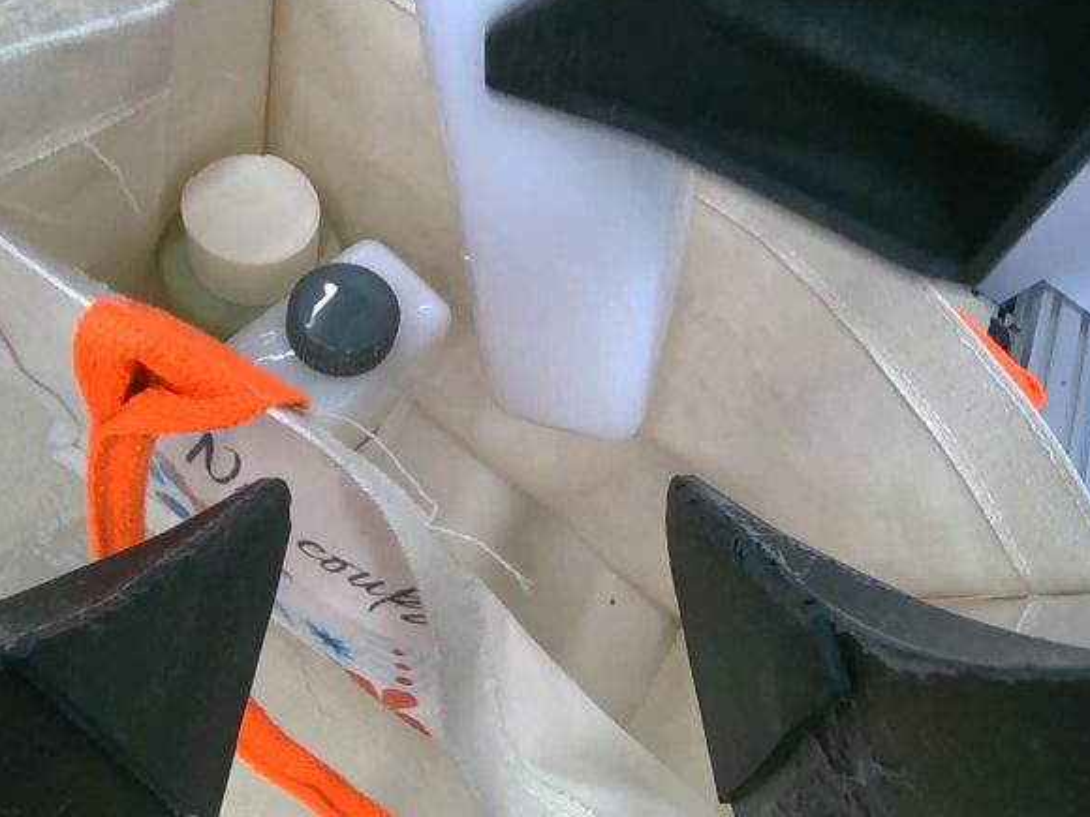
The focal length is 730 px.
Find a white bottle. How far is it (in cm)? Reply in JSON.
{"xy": [359, 327], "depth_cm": 23.1}
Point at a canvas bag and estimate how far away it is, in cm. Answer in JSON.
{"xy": [965, 508], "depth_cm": 23.5}
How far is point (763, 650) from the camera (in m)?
0.09
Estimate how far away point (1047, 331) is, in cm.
59.8
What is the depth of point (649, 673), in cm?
39.9
